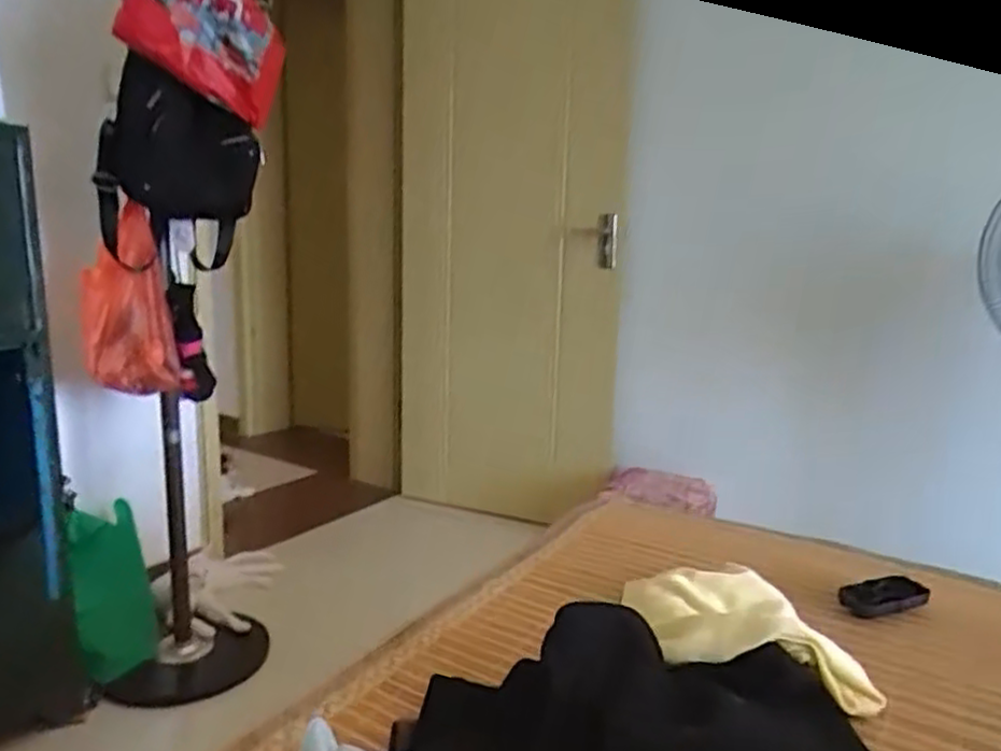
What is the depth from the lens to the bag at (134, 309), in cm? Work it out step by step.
Edge pixels: (127, 200), (173, 391)
True size parallel to the image plane ≈ 37.2 cm
Apparent size = √((173 − 127)² + (391 − 200)²) = 196 px
Focal length ≈ 740 px
Distance = focal length × true size ÷ apparent size = 740 × 37.2 ÷ 196 = 140.4 cm
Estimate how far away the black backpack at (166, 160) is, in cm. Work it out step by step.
Edge pixels: (177, 79), (115, 256)
True size parallel to the image plane ≈ 33.7 cm
Apparent size = √((177 − 115)² + (256 − 79)²) = 188 px
Distance = focal length × true size ÷ apparent size = 740 × 33.7 ÷ 188 = 132.6 cm
